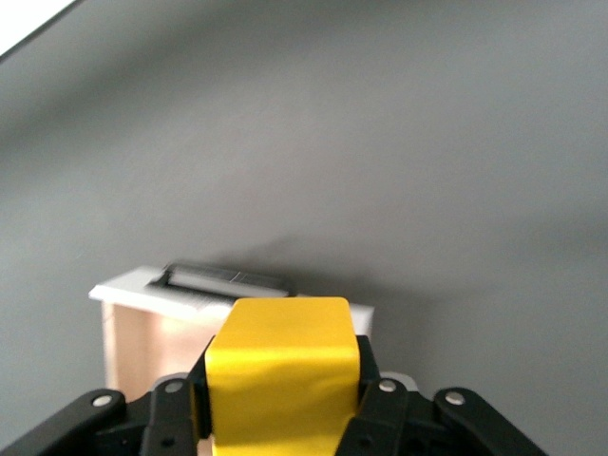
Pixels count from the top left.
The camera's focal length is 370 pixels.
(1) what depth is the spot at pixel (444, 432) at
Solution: 101 mm
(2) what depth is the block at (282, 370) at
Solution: 113 mm
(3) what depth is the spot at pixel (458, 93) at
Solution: 421 mm
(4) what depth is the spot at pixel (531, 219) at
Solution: 435 mm
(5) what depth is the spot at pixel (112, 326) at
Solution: 462 mm
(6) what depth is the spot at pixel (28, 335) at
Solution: 753 mm
